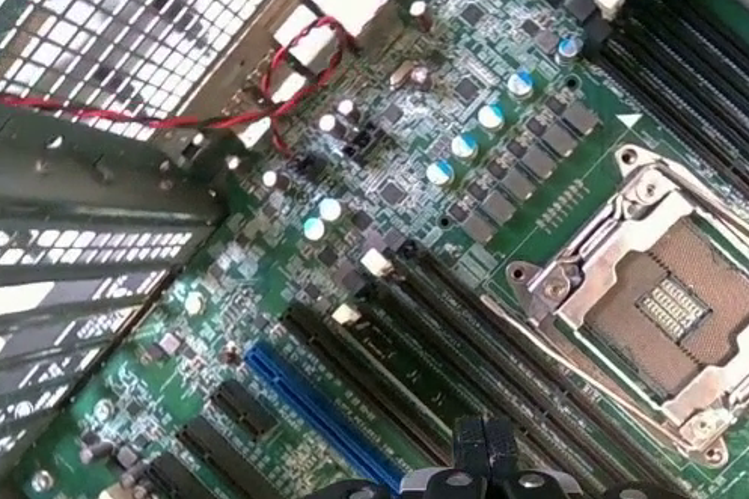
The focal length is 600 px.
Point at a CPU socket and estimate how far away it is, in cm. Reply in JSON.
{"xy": [671, 299], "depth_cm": 20.6}
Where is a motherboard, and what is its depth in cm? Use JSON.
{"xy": [570, 207], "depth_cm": 21.0}
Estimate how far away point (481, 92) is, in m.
0.212
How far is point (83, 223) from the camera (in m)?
0.155
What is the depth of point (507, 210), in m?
0.207
